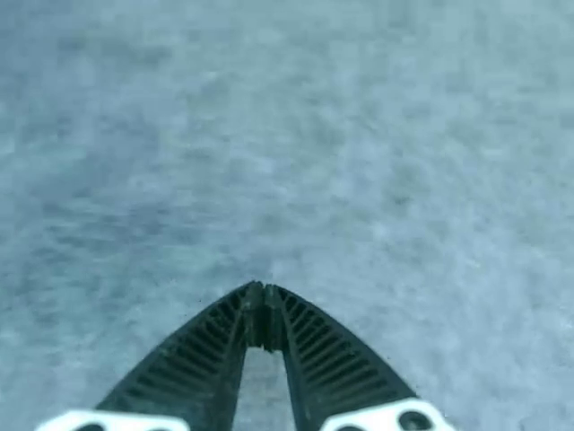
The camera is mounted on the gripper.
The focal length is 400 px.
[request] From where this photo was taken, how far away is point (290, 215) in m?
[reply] 0.129
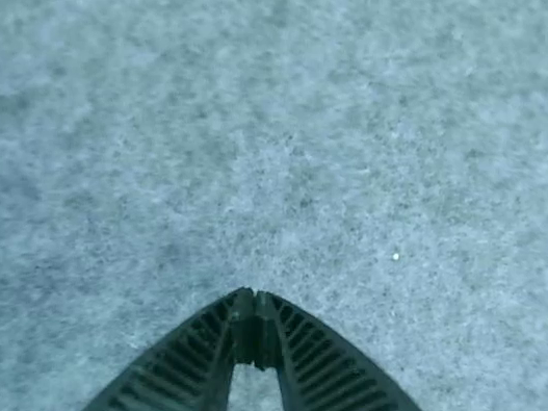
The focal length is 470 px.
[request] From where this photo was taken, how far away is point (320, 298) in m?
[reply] 0.170
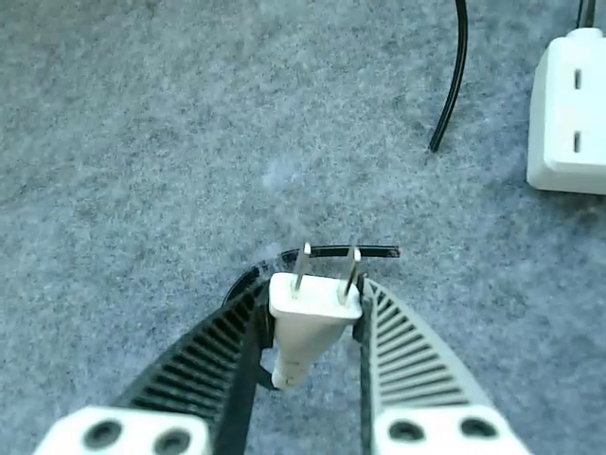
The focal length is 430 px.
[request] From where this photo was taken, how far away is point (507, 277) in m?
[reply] 0.151
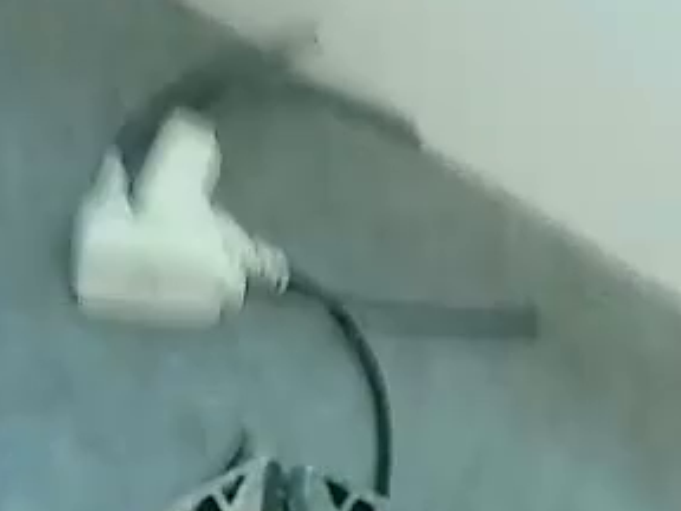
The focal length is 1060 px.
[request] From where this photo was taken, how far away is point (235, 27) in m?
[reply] 0.506
